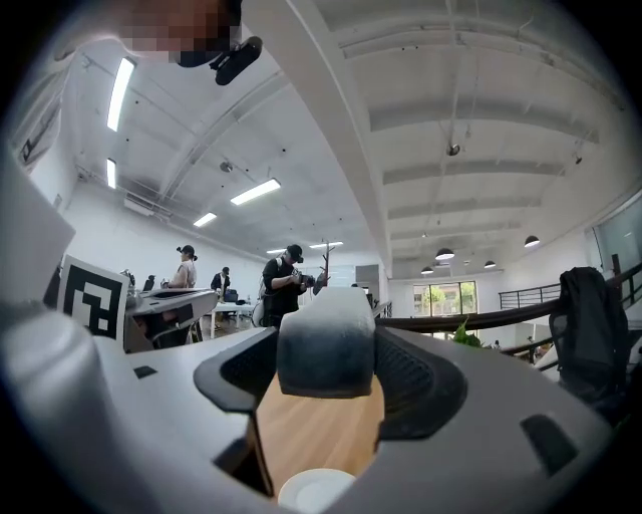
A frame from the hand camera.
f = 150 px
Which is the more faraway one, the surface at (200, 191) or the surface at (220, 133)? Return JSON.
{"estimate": "surface at (200, 191)"}
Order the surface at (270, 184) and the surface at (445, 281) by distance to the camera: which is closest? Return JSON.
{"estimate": "surface at (270, 184)"}
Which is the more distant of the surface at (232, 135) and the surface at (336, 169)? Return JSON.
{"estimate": "surface at (336, 169)"}
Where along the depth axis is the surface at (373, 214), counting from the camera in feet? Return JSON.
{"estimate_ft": 6.1}
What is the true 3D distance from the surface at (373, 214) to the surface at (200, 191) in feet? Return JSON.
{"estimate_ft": 15.3}
